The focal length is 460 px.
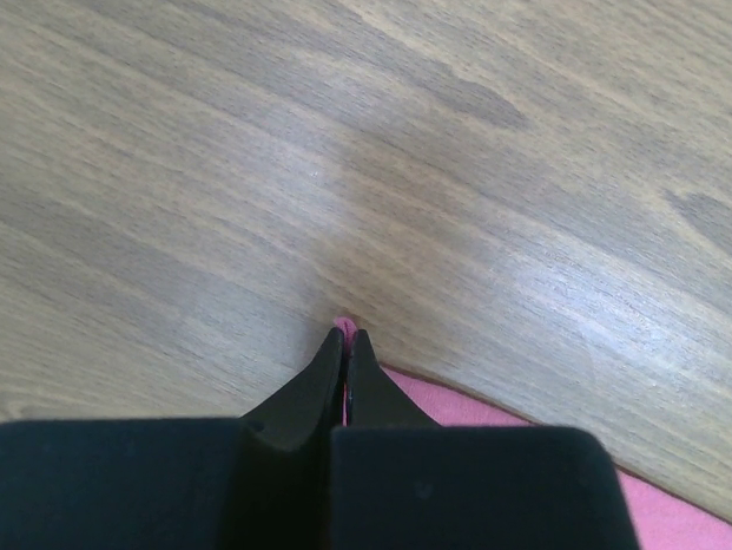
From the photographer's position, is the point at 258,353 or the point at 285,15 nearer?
the point at 285,15

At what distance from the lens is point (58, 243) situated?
14.9 cm

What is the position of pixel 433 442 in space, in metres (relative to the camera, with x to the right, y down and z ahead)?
(0.005, 0.012, 0.032)

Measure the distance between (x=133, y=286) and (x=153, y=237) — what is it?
1.8 centimetres

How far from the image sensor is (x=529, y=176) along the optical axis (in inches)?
5.51

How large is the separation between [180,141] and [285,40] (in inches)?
1.71

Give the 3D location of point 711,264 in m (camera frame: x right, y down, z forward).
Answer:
(0.109, -0.003, 0.143)

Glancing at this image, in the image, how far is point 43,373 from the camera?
159mm

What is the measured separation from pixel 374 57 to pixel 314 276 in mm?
68

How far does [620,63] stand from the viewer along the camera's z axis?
13.2cm

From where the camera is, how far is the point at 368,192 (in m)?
0.143

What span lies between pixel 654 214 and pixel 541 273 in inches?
1.51

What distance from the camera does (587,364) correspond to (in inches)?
5.95

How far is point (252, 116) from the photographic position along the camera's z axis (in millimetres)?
139

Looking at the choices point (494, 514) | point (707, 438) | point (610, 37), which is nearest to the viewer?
point (494, 514)

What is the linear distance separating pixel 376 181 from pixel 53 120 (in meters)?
0.101

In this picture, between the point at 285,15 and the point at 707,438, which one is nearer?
the point at 285,15

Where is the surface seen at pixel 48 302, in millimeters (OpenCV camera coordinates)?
(-106, 9, 154)

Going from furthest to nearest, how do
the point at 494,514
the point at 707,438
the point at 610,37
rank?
the point at 707,438 > the point at 610,37 > the point at 494,514

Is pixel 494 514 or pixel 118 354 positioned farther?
pixel 118 354

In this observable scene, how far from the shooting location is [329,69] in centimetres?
13.6

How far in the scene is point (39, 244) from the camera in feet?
0.491

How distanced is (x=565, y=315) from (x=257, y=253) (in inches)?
3.98
